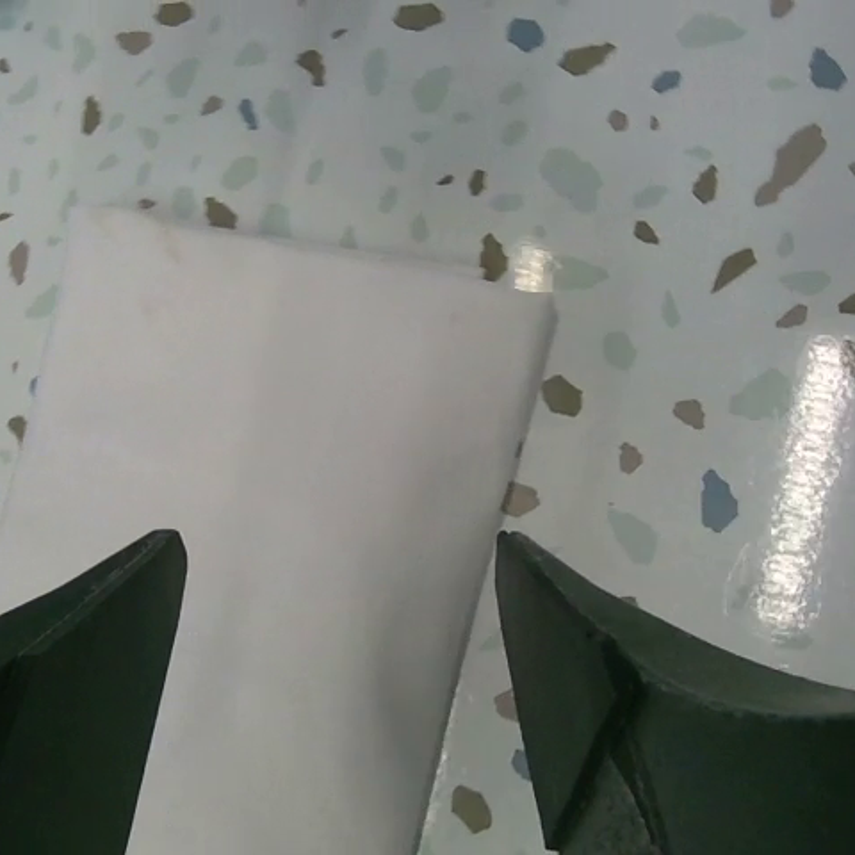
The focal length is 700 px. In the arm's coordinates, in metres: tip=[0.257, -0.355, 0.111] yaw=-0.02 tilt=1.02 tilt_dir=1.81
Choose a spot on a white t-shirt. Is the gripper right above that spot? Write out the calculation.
White t-shirt: pixel (276, 447)
Where the gripper would land: (465, 538)
Error right in the picture: about -0.075 m
Error up in the picture: about 0.035 m
Picture right, in the arm's axes = (cos(yaw), sin(yaw)) = (cos(-0.02), sin(-0.02)) = (1.000, -0.020)
Picture up, in the arm's axes = (-sin(yaw), cos(yaw)) = (0.020, 1.000)
Move = error right * picture right + error up * picture up = -0.075 * (1.000, -0.020) + 0.035 * (0.020, 1.000) = (-0.074, 0.037) m
Goal = tip + move = (0.257, -0.355) + (-0.074, 0.037) = (0.183, -0.318) m
Length of the move = sqrt((-0.074)^2 + 0.037^2) = 0.083 m
Lined up (within 0.02 m)? 0.083 >= 0.02, so no
